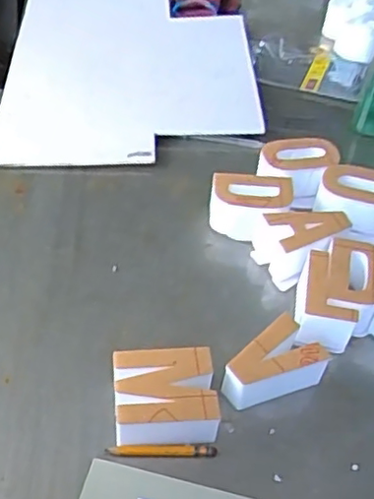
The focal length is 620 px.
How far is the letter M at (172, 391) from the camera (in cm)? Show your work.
Edge pixels: (113, 395), (217, 395)
Actual size across the line of sight ≈ 8.8 cm
Size in the image = 217 − 113 = 104 px
Depth = focal length × actual size ÷ size in the image = 620 × 8.8 ÷ 104 = 52.5 cm
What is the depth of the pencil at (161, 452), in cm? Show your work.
Edge pixels: (105, 450), (217, 450)
Actual size across the line of sight ≈ 9.3 cm
Size in the image = 217 − 105 = 112 px
Depth = focal length × actual size ÷ size in the image = 620 × 9.3 ÷ 112 = 51.5 cm
